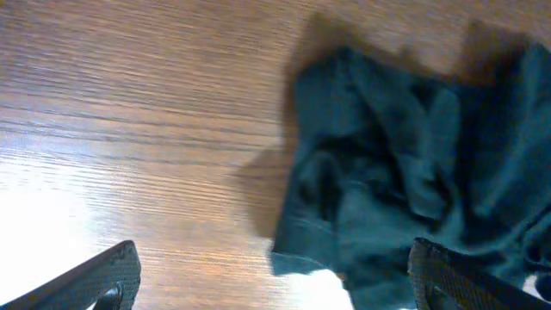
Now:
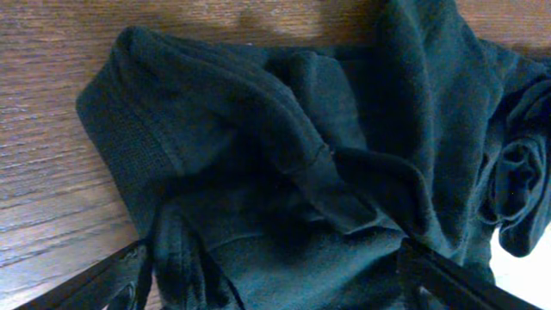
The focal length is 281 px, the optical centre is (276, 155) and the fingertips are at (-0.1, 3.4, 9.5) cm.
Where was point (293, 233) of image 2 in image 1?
[382, 197]
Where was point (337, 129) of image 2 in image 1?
[439, 144]
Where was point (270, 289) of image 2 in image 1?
[358, 224]
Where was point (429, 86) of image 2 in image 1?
[520, 136]
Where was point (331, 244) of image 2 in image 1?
[402, 215]
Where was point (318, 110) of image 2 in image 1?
[431, 126]
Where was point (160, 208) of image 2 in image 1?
[315, 151]
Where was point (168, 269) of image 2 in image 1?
[303, 189]
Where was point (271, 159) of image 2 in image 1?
[390, 146]
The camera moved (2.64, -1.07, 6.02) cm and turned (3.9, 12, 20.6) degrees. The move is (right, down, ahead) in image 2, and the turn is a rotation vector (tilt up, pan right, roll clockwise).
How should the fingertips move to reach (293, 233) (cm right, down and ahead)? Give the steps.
In image 1: (382, 197)
Lens distortion: small
Without the rotation = (382, 197) rotated by (-3.9, -12, -20.6) degrees = (331, 185)
Parallax in y = 185 - 233 = -48 px
Pixels from centre = 185 - 155 = 30 px
Depth = (focal length · move down - pixels from centre · move ahead) / parallax = (281 · (-1.07) - 30 · 6.02) / (-48) = (-300.67 - 180.6) / (-48) = -481.27 / (-48) = 10.0 cm
Right of the camera = (x - centre x) · depth / focal length = (293 - 276) · 10.0 / 281 = 0.6 cm
Down from the camera = (y - centre y) · depth / focal length = (233 - 155) · 10.0 / 281 = 2.8 cm
Offset = (right, down, depth) - fingertips = (0.6, 2.8, 10.0) - (-0.1, 3.4, 9.5) = (0.7, -0.6, 0.5) cm
Between the fingers? maybe
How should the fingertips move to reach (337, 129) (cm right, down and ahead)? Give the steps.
In image 1: (439, 144)
Lens distortion: small, but the shift is too small to rely on once the turn is undone
Depth ≈ 10.9 cm
Right of the camera = (x - centre x) · depth / focal length = (337 - 276) · 10.9 / 281 = 2.4 cm
Down from the camera = (y - centre y) · depth / focal length = (129 - 155) · 10.9 / 281 = -1.0 cm
Offset = (right, down, depth) - fingertips = (2.4, -1.0, 10.9) - (-0.1, 3.4, 9.5) = (2.5, -4.4, 1.4) cm
Between the fingers? no
